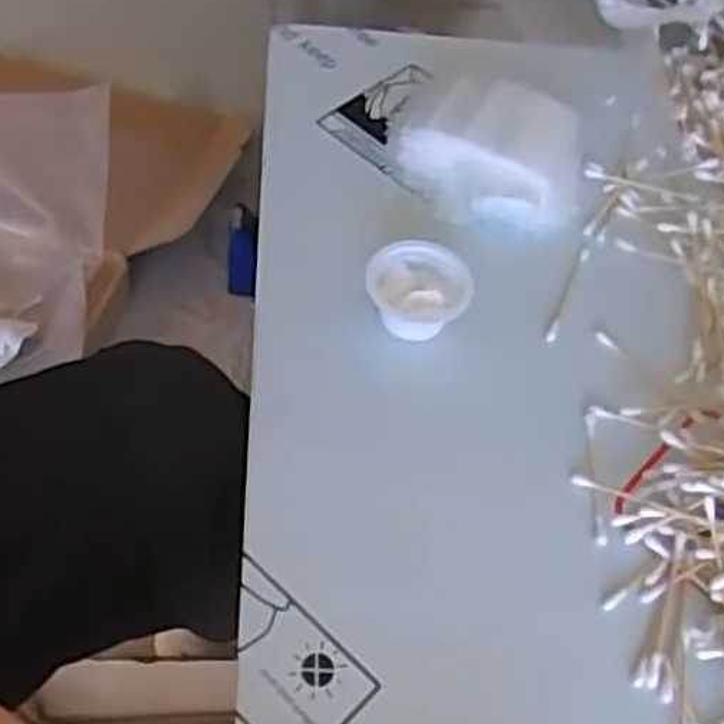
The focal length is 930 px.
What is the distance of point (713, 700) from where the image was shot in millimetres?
390

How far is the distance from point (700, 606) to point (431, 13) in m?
0.449

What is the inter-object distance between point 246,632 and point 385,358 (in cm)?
15.8

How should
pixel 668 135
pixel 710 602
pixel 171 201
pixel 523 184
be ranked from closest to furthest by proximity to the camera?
pixel 710 602 → pixel 523 184 → pixel 668 135 → pixel 171 201

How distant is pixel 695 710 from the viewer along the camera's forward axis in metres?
0.389

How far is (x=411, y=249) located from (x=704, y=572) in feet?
0.698

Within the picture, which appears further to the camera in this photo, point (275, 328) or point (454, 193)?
point (454, 193)

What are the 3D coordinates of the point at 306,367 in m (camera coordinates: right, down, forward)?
(-0.028, 0.003, 0.473)

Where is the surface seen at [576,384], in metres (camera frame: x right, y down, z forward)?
(0.112, 0.012, 0.483)

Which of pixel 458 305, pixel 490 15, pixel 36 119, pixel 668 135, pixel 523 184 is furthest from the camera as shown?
pixel 36 119

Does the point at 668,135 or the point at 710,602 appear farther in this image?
the point at 668,135

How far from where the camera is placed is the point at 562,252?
525mm

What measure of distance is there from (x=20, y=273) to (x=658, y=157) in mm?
688

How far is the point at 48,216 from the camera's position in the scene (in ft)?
3.190

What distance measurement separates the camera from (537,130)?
0.541 m

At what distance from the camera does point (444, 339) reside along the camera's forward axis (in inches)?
19.16

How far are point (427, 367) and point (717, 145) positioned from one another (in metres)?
0.249

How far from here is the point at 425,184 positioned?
0.543 metres

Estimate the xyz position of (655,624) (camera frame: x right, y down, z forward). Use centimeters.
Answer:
(12.9, 11.5, 40.8)

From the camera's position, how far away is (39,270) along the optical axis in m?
0.996

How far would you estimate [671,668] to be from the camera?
39.6 centimetres

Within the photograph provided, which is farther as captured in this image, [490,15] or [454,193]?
[490,15]
